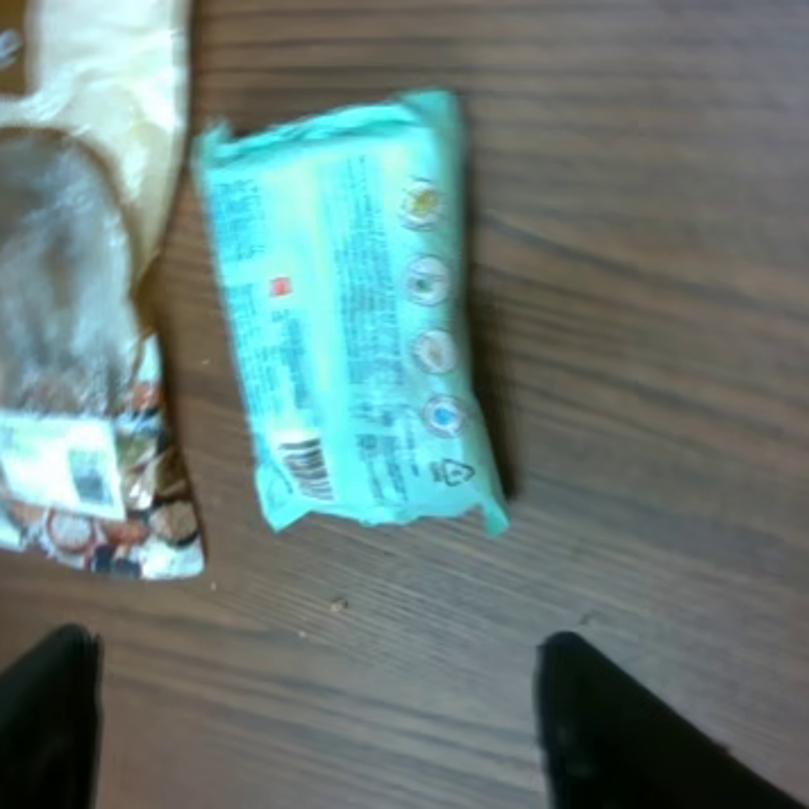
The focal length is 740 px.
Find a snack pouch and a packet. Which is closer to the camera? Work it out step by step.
Snack pouch: pixel (330, 192), depth ≈ 19.2 cm
Packet: pixel (1, 94), depth ≈ 22.2 cm
Compare the depths: 19.2 < 22.2
Answer: snack pouch
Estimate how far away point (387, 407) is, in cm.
20.8
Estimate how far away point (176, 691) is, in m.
0.306
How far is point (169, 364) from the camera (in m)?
0.262
